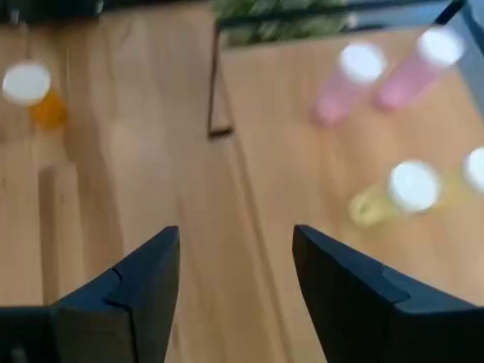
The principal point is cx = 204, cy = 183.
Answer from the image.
Question: Write the position of the pink bottle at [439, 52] relative to the camera as x, y, z, in cm, using the axes x right, y down, z forward.
Answer: (14.1, -8.1, 20.0)

